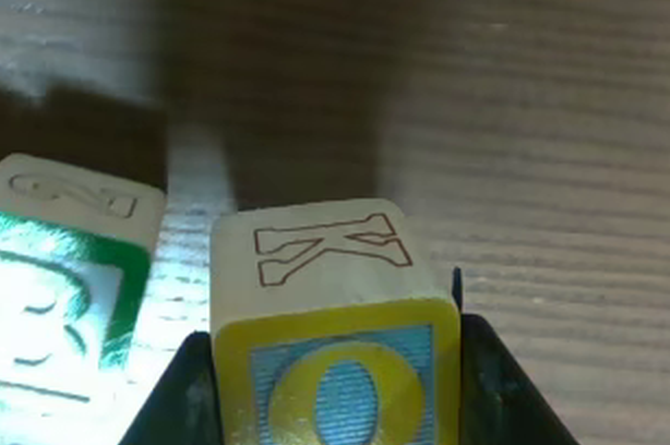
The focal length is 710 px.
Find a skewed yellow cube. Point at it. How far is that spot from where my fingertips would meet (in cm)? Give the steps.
Where the fingertips would meet: pixel (316, 394), depth ≈ 9.5 cm
Skewed yellow cube: pixel (332, 310), depth ≈ 8.4 cm
Ahead = object depth - fingertip depth = 8.4 - 9.5 = -1.1 cm
Right of the fingertips ≈ 0.2 cm
Down from the fingertips ≈ -1.4 cm
Distance = √(ahead² + right² + down²) = √((-1.1)² + 0.2² + (-1.4)²) = 1.8 cm
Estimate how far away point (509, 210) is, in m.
0.144
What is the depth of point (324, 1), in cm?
13.0
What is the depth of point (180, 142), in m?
0.132
